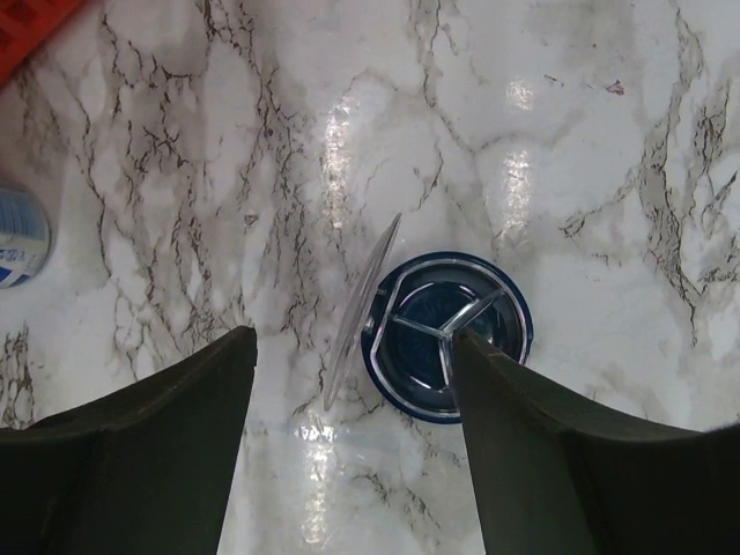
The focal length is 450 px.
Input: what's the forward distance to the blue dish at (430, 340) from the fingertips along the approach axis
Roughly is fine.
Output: around 3 centimeters
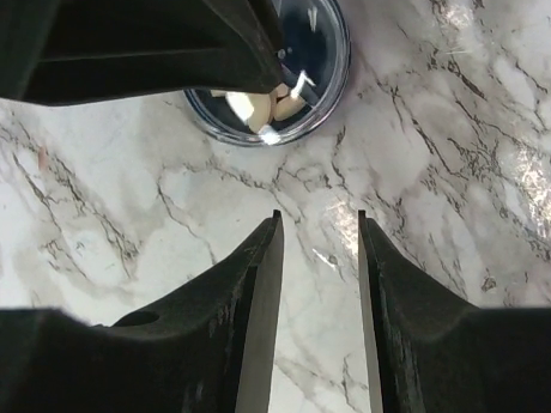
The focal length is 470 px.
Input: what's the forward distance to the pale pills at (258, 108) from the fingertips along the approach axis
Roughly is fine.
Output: around 6 centimeters
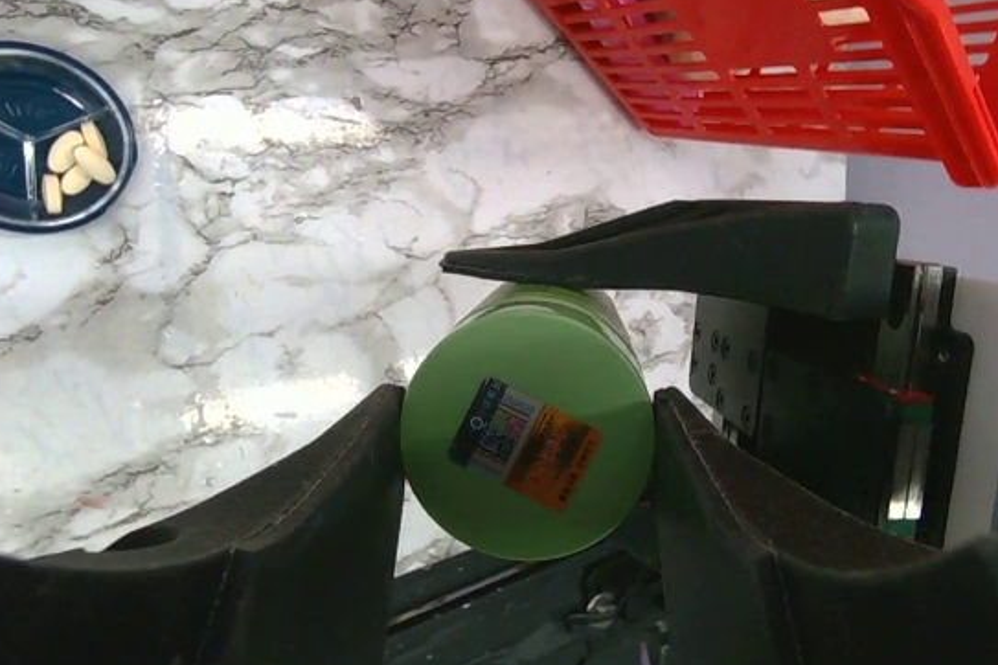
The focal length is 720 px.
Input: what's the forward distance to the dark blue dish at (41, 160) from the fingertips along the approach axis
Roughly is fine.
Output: around 15 centimeters
